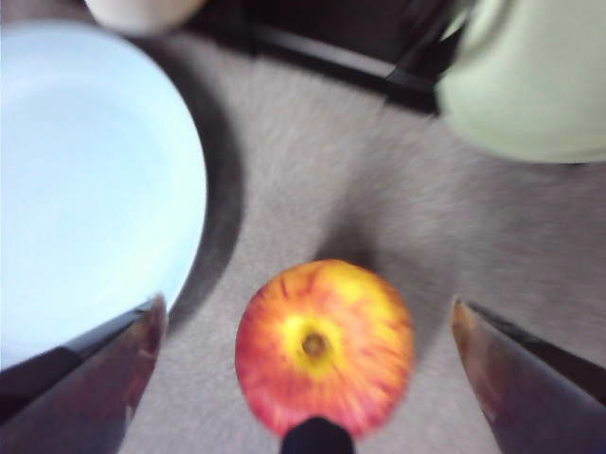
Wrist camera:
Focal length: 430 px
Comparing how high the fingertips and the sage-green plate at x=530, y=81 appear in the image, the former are lower.
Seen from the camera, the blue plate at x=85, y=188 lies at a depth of 24 cm.
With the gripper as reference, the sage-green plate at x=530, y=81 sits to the right.
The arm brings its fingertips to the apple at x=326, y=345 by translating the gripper 1 cm right, 2 cm down and 1 cm forward.
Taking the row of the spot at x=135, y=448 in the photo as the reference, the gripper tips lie above it.
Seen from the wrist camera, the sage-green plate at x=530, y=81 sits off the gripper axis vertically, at 6 cm up.
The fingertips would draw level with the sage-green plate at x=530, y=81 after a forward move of 7 cm.
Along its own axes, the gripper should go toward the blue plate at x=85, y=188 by 12 cm left and 1 cm up.
